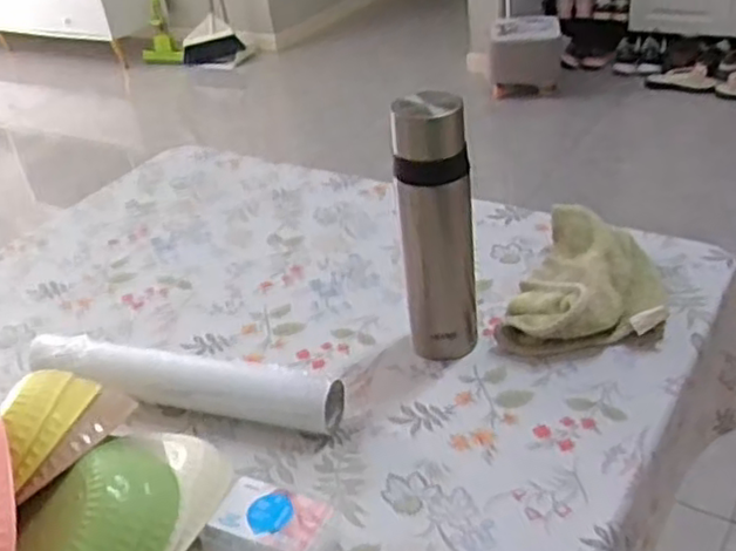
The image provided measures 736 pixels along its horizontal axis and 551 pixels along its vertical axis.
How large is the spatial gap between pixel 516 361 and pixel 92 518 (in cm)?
39.3

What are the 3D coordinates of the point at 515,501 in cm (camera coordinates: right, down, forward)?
(11.1, 17.1, 59.8)

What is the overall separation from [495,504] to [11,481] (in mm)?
339

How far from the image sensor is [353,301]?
2.762ft

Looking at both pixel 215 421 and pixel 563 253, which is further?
pixel 563 253

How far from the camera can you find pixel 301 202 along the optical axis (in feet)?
3.432

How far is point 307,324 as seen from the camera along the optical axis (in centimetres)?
82.1

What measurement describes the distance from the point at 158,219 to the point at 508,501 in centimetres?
63.5

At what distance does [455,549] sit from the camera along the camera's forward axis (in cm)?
56.8

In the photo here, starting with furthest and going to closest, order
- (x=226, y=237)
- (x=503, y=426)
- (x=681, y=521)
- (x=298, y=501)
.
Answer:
1. (x=681, y=521)
2. (x=226, y=237)
3. (x=503, y=426)
4. (x=298, y=501)

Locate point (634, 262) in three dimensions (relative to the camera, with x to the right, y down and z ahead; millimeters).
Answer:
(272, -14, 813)

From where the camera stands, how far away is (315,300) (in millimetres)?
849

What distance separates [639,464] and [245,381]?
0.330 meters

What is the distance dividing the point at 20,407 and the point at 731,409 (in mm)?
726

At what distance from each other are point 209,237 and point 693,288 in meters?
0.563

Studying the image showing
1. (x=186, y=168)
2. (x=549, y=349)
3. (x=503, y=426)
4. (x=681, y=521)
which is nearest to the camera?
(x=503, y=426)

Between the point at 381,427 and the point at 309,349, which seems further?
the point at 309,349

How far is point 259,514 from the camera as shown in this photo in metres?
0.569

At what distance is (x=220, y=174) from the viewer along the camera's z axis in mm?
1140

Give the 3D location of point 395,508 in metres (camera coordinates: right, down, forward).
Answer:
(0.021, 0.178, 0.605)

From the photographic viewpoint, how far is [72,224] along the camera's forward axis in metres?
1.055

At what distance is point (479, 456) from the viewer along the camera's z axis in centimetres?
63.8

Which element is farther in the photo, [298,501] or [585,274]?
[585,274]
